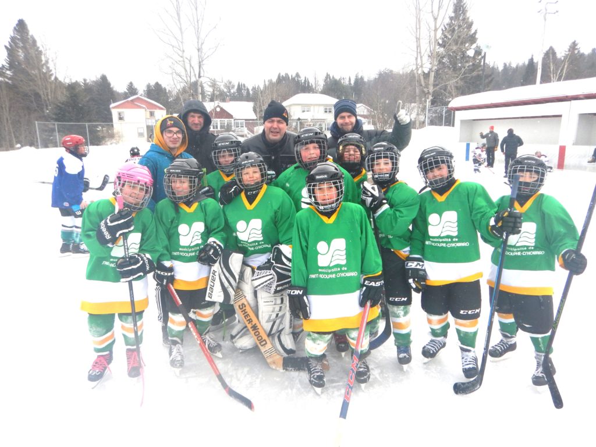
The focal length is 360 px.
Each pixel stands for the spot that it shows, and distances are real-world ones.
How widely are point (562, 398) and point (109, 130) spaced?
23923mm

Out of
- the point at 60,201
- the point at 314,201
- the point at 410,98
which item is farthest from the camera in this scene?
the point at 410,98

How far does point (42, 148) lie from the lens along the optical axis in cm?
1798

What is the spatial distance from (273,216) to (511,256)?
5.83 ft

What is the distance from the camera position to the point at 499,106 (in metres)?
17.0

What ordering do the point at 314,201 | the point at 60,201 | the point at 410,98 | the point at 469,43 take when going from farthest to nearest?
the point at 469,43 → the point at 410,98 → the point at 60,201 → the point at 314,201

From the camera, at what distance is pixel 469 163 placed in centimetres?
1508

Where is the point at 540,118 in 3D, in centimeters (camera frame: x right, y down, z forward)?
(1092, -472, 1608)

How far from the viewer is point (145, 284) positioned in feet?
9.10

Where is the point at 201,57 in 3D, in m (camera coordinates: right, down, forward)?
(-3.81, -6.54, 14.08)

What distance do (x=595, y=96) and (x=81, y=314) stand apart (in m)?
17.5

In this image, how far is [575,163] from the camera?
13406 millimetres

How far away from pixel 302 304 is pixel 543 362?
5.65 feet

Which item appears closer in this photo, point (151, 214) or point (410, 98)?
point (151, 214)

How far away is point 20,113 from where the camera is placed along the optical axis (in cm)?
3088

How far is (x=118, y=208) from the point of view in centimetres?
254

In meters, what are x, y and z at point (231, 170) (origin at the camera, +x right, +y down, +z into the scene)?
(-0.59, -0.47, 3.17)

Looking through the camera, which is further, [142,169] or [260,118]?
[260,118]

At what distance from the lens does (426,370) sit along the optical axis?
2781mm

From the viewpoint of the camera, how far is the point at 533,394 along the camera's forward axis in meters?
2.47

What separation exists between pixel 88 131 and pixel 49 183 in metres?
7.27

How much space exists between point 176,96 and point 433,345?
17.2m
